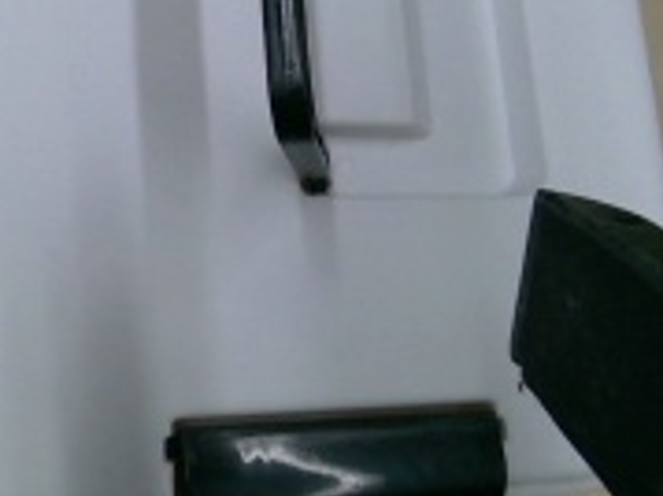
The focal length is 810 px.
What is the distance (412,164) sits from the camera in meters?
0.186

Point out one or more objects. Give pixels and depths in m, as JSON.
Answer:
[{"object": "black end latch", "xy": [335, 471], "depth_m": 0.165}]

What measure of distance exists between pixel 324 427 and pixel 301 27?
7.8 cm

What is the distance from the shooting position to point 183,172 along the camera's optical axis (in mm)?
162

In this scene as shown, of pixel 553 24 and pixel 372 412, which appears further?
pixel 553 24

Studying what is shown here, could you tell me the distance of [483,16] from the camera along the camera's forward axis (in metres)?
0.199

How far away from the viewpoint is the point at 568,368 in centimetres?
10.1

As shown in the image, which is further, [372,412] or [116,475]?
[372,412]

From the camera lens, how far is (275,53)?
0.137 meters

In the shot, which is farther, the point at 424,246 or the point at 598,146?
the point at 598,146

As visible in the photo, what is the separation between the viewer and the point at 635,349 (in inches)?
3.50

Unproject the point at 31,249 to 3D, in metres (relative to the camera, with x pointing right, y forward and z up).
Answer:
(-0.058, 0.149, -0.001)

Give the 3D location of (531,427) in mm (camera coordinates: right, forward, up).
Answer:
(41, 187, -38)

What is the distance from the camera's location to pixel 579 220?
0.097 meters

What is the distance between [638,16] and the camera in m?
0.210

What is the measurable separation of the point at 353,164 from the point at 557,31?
0.204ft

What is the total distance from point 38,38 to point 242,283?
0.065 meters

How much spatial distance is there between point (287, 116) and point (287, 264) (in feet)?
0.126
